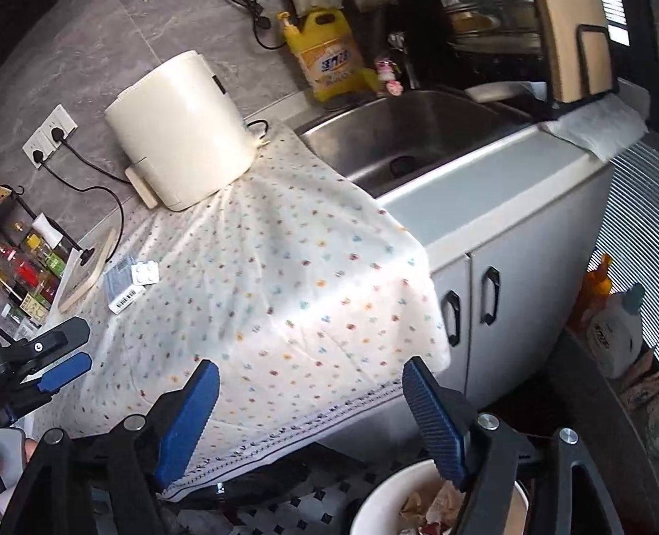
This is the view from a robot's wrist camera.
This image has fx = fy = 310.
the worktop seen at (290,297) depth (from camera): 0.270 m
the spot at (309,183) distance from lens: 0.383 m
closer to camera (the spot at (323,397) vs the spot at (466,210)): The spot at (466,210)
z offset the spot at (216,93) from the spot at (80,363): 0.236 m
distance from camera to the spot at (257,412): 0.326 m
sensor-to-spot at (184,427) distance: 0.079 m
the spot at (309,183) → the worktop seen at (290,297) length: 0.176 m
